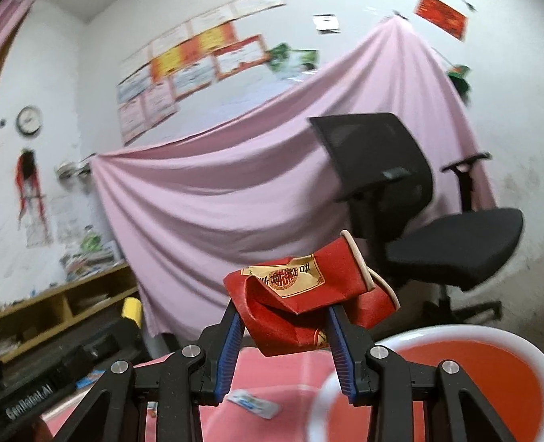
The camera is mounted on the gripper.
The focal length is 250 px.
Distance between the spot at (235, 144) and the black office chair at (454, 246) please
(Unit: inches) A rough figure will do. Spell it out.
Thirty-six inches.
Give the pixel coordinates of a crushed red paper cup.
(307, 294)
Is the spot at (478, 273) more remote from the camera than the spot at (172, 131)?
No.
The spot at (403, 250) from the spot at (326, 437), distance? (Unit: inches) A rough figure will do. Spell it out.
Twenty-one inches.
